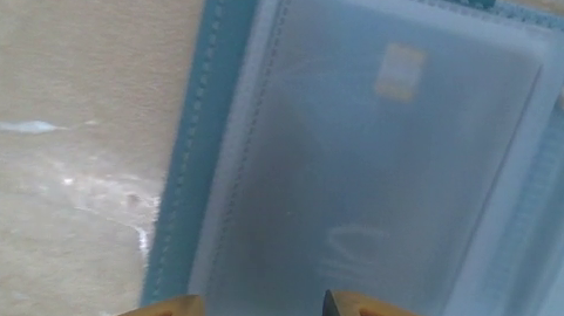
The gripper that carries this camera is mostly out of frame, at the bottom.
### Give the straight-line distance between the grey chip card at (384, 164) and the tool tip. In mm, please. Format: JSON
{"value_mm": 40}

